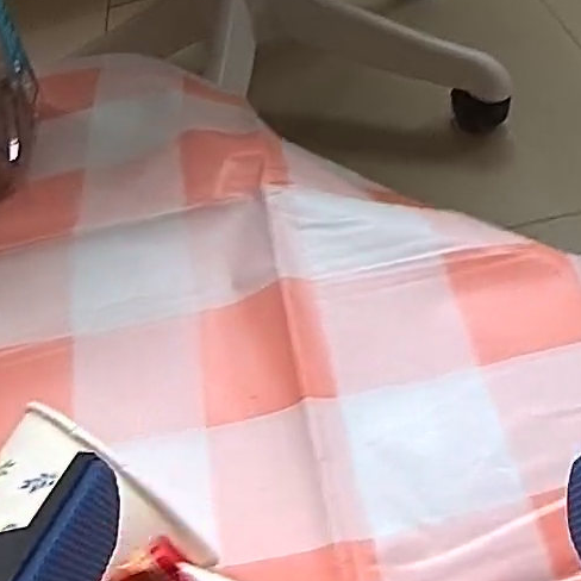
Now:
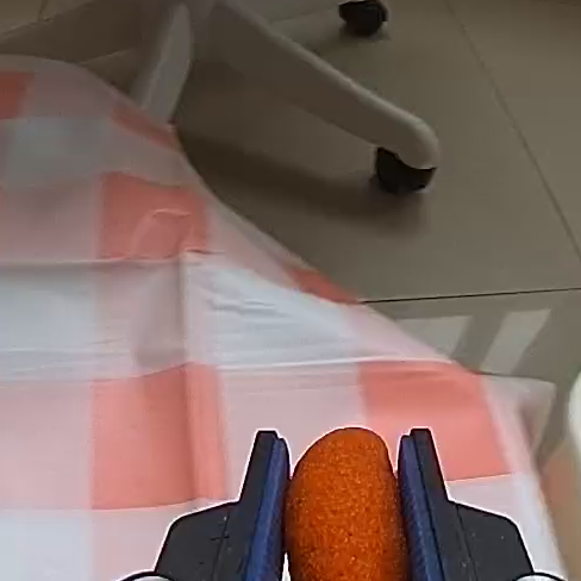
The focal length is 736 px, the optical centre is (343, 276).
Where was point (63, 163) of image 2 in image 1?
[141, 134]
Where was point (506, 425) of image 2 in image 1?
out of view
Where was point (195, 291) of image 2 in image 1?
[279, 215]
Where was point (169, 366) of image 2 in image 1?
[265, 285]
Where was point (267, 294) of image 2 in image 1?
[348, 208]
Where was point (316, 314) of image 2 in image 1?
[397, 219]
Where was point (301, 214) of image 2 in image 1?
[390, 167]
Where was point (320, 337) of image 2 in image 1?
[404, 237]
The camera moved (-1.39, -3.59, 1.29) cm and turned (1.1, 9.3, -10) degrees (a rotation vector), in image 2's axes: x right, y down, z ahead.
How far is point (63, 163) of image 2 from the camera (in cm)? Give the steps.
In image 1: (141, 134)
Lens distortion: too large to triangulate
Depth by eye ≈ 35.3 cm
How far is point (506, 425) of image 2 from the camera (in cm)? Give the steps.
In image 1: out of view, so can't triangulate
Depth by eye ≈ 30.0 cm
